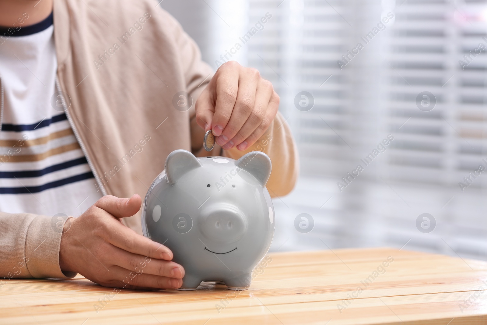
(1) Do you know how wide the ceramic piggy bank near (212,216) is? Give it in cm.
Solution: About 14.5 centimeters.
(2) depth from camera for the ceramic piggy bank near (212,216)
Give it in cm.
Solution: About 76.2 centimeters.
